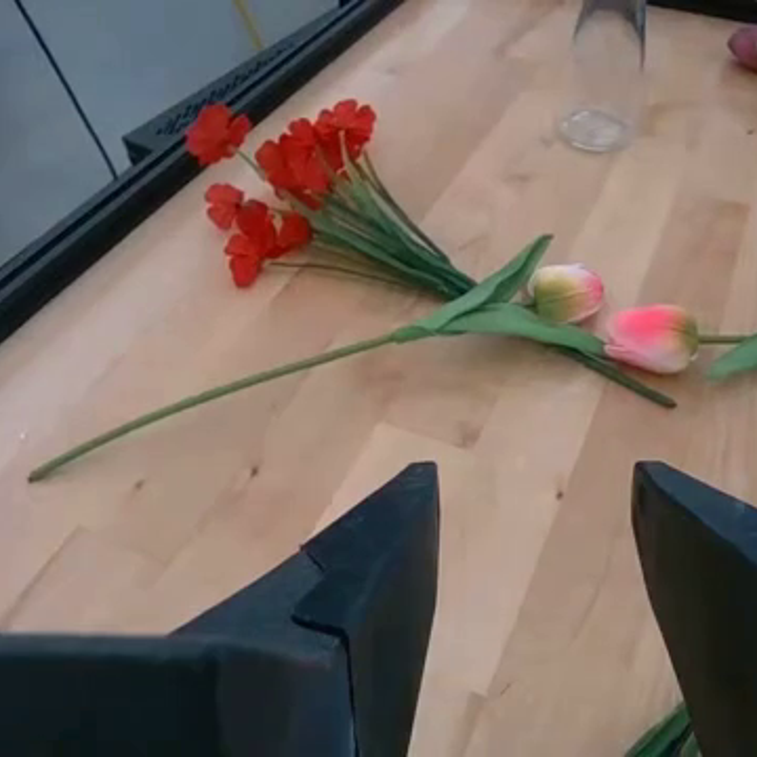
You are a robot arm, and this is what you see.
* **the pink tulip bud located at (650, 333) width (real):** 44 millimetres.
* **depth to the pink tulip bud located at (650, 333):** 334 millimetres.
